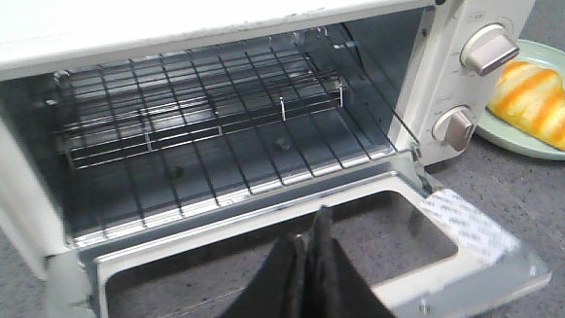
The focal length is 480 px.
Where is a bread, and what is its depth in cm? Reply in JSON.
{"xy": [528, 98], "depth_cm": 48.4}
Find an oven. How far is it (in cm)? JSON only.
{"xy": [193, 102], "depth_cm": 43.6}
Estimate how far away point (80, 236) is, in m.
0.33
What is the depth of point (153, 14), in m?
0.23
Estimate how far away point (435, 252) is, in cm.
39.7
